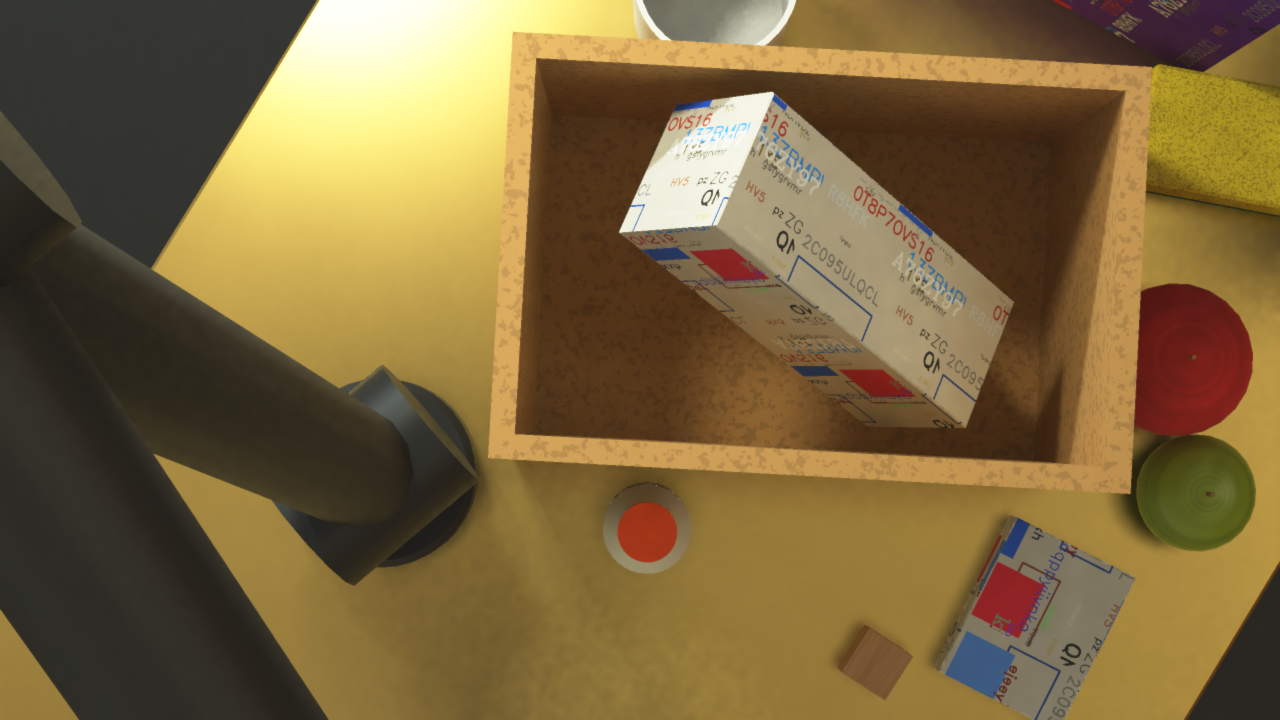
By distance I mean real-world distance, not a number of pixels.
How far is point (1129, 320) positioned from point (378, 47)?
463 mm

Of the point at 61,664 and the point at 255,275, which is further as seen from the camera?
the point at 255,275

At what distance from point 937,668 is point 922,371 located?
0.724 ft

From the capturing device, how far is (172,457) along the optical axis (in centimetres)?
97.6

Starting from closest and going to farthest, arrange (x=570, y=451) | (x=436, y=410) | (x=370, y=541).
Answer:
(x=570, y=451) < (x=370, y=541) < (x=436, y=410)

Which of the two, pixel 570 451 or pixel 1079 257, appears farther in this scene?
pixel 1079 257

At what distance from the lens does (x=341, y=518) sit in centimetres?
122.6

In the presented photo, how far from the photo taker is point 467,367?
4.618 ft

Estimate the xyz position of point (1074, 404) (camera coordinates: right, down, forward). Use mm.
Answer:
(219, 22, 1283)

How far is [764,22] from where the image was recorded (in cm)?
140.9

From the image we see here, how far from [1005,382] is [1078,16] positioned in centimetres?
20.8

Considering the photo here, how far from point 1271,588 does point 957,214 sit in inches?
34.75

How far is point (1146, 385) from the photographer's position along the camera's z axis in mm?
1338

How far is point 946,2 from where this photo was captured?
141.3 centimetres

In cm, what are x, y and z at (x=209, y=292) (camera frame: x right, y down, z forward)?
(-23.8, -3.7, 140.9)

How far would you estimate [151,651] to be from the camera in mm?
706

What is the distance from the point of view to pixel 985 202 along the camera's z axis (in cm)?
140.7
